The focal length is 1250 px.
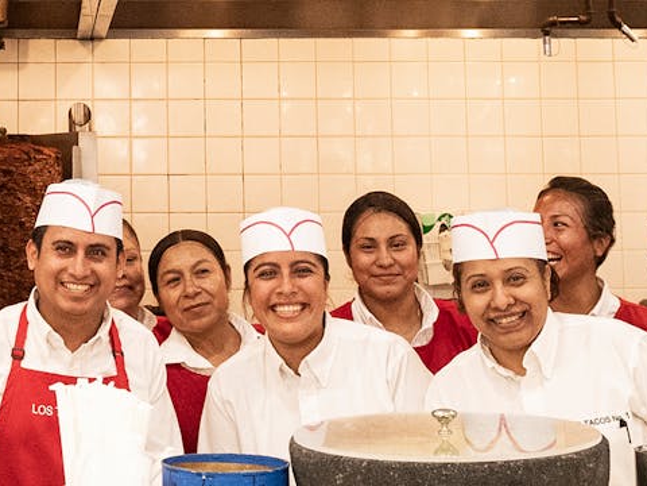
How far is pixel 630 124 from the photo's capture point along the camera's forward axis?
20.2 feet

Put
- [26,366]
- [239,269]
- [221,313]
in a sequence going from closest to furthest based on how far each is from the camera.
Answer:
[26,366], [221,313], [239,269]

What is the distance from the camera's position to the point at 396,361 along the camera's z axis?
3.60 m

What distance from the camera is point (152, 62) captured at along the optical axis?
5664 millimetres

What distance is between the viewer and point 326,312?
3.64 meters

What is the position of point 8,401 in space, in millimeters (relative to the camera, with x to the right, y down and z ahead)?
(-780, 402, 3083)

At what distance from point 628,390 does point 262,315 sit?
0.96m

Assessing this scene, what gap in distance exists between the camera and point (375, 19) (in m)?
5.90

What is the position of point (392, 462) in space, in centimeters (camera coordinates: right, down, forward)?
(8, 26, 155)

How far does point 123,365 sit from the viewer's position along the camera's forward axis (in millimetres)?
3253

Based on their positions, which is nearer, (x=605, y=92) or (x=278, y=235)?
(x=278, y=235)

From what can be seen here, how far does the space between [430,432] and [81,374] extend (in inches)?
64.5

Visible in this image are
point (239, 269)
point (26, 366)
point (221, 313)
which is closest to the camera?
point (26, 366)

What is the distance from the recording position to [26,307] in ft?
10.6

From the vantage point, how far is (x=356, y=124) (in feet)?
19.3

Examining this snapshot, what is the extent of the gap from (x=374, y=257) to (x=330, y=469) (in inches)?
105

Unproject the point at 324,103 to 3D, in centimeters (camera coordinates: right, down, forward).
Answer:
(-1, -63, 585)

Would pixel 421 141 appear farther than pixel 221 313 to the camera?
Yes

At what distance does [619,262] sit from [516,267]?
2.57 m

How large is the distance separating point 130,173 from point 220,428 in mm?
2393

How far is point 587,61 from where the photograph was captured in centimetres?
613

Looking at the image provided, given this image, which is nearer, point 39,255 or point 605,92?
point 39,255

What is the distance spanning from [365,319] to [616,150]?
7.74 ft
